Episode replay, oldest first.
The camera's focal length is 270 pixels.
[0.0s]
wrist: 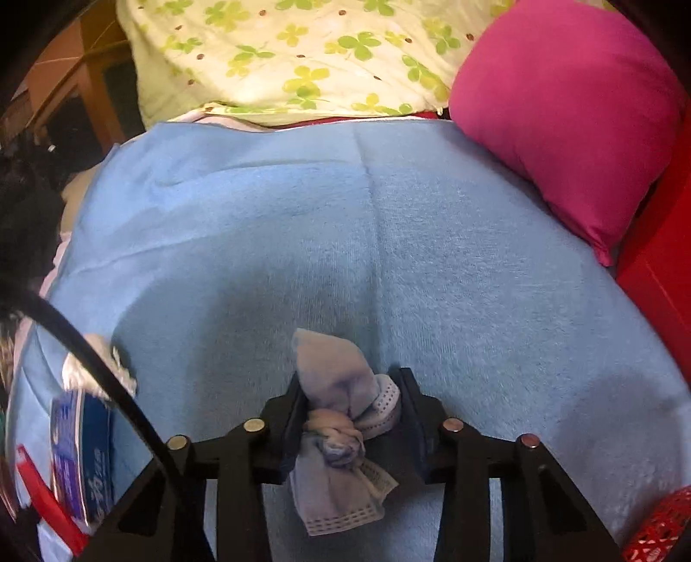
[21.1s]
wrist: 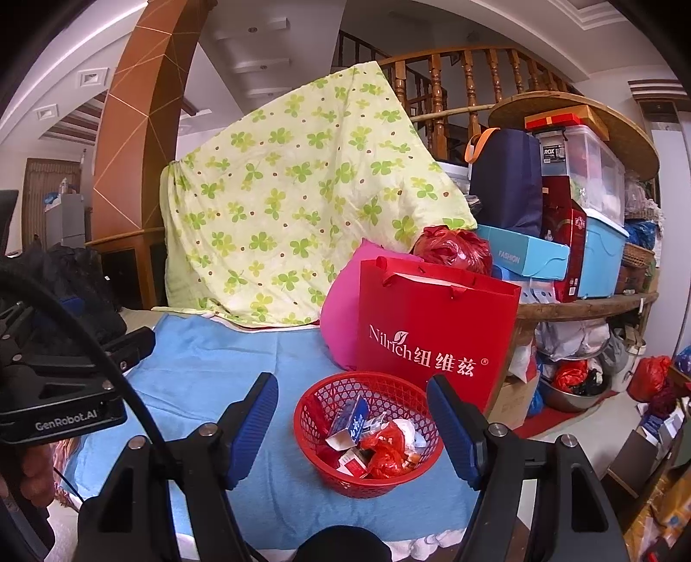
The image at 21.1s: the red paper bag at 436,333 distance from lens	46.7 centimetres
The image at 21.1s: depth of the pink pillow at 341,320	75.9 centimetres
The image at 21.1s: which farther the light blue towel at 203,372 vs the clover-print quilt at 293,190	the clover-print quilt
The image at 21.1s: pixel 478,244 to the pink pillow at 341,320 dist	43.2 centimetres
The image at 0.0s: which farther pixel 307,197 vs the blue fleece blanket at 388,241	pixel 307,197
